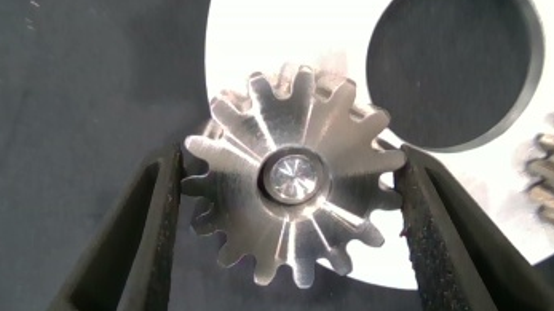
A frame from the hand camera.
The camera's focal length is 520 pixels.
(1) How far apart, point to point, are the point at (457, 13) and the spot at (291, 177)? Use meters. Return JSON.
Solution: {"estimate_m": 0.077}
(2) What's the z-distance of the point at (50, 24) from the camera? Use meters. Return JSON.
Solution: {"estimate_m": 0.141}
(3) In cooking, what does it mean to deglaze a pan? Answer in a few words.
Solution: Loosening browned bits with liquid
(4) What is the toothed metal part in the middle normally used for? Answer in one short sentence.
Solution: It is used to pass turning motion from one part of a machine to another.
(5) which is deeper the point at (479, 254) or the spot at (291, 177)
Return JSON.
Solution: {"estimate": "spot at (291, 177)"}
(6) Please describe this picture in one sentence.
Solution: Two dark gripper fingers sit on either side of a shiny metal gear, above a pale plate with a round hole and a dark surface.
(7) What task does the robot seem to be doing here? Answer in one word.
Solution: Assembly
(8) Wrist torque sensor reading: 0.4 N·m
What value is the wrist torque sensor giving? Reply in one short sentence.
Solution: The wrist torque sensor reads 0.4 N·m.
